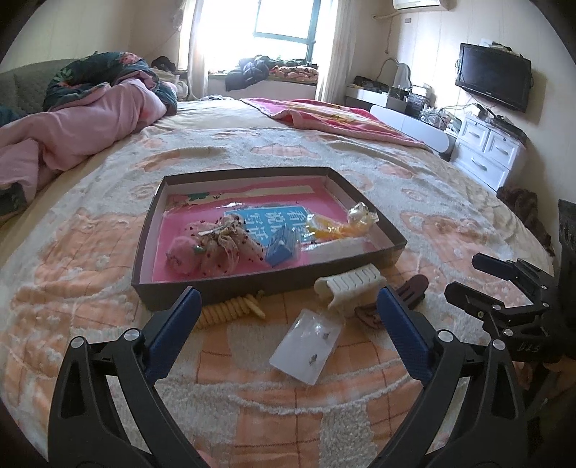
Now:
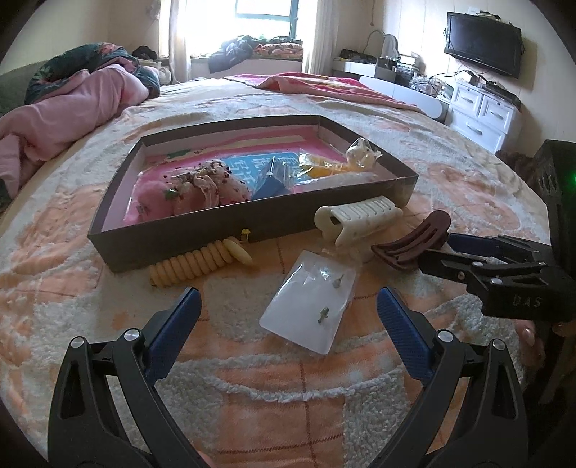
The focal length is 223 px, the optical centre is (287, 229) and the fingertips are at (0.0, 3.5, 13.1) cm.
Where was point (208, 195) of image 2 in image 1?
[230, 256]
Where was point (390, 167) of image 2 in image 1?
[385, 230]
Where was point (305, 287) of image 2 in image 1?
[302, 338]
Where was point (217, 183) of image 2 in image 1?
[237, 244]
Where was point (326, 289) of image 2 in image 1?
[317, 340]
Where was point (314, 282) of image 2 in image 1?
[309, 335]
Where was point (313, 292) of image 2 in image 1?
[307, 342]
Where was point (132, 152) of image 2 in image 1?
[157, 194]
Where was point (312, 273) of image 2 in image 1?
[308, 328]
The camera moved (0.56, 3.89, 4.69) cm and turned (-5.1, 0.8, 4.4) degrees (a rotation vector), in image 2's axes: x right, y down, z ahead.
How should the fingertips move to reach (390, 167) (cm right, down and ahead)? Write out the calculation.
In image 1: (385, 230)
Lens distortion: too large to triangulate
Depth by eye ≈ 23.6 cm
Right of the camera ≈ 12.2 cm
Down from the camera ≈ -7.3 cm
Offset = (right, down, depth) - fingertips = (12.2, -7.3, 23.6) - (0.0, 3.5, 13.1) = (12.2, -10.8, 10.5) cm
If I closed now, would that point be between the fingertips? no
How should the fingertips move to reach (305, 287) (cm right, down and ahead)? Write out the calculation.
In image 1: (302, 338)
Lens distortion: too large to triangulate
Depth by eye ≈ 12.7 cm
Right of the camera = (x - centre x) · depth / focal length = (305 - 287) · 12.7 / 223 = 1.0 cm
Down from the camera = (y - centre y) · depth / focal length = (287 - 229) · 12.7 / 223 = 3.3 cm
Offset = (right, down, depth) - fingertips = (1.0, 3.3, 12.7) - (0.0, 3.5, 13.1) = (1.0, -0.2, -0.4) cm
If I closed now, would that point be between the fingertips? yes
